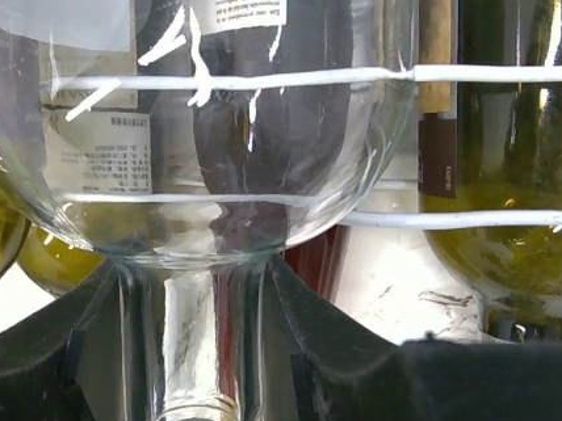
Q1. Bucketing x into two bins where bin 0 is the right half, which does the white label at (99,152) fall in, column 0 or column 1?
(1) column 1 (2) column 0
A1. 1

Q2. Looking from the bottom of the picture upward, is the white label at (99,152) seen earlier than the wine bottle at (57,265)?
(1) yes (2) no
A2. 2

